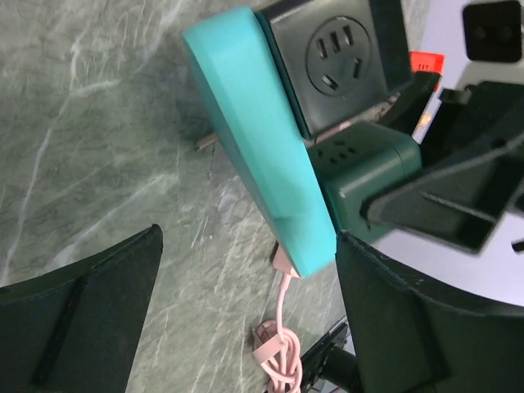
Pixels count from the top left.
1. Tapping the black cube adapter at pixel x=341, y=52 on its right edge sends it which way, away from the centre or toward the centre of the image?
Toward the centre
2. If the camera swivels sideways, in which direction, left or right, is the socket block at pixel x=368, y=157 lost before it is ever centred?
Left
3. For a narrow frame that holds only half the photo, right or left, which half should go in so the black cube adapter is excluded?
Left
